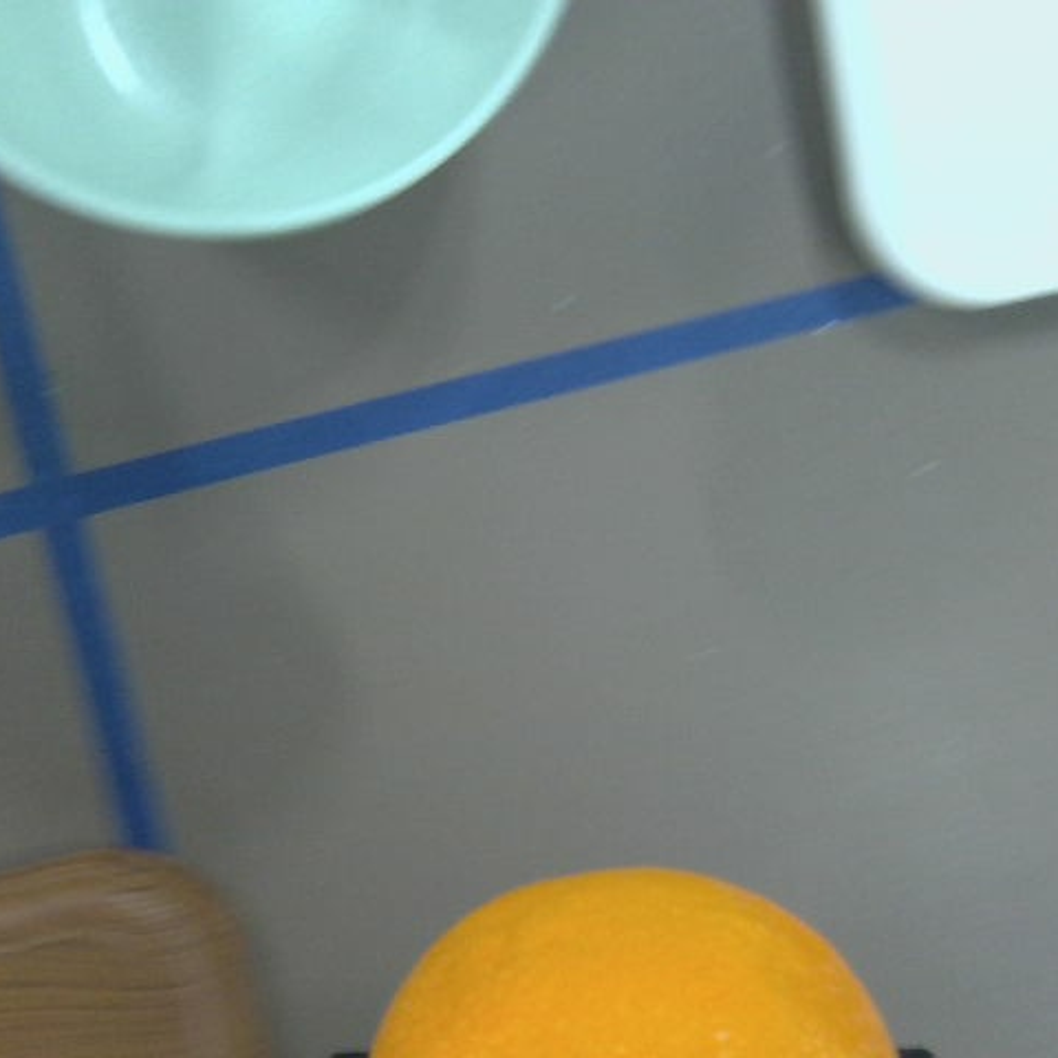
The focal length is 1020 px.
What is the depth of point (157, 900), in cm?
22.9
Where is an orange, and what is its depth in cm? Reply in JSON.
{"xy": [638, 959], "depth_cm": 13.4}
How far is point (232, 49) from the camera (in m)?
0.220
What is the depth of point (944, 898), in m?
0.266
